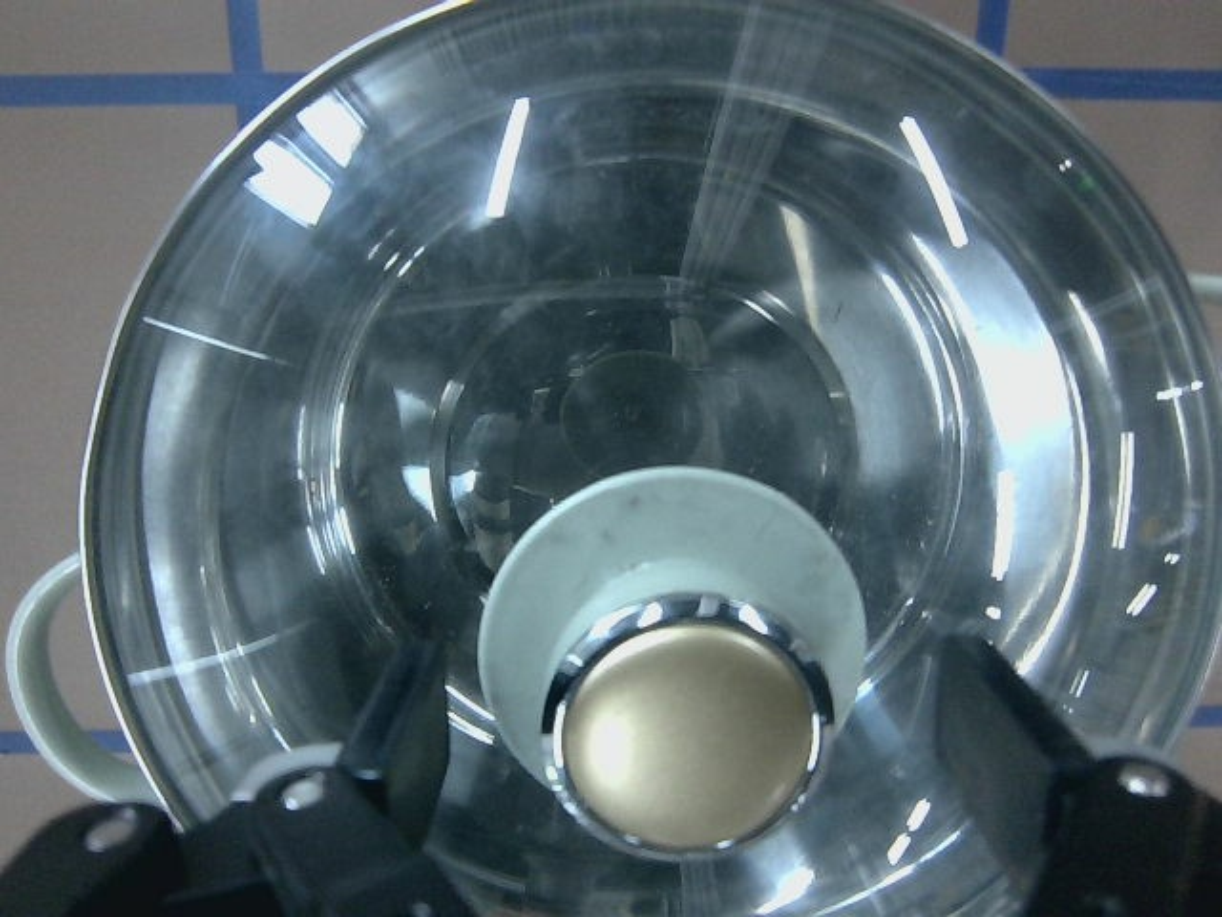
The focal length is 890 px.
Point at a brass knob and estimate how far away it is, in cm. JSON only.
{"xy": [699, 734], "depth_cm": 13.6}
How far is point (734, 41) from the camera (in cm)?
17.5
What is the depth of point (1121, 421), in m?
0.198
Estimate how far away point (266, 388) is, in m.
0.208
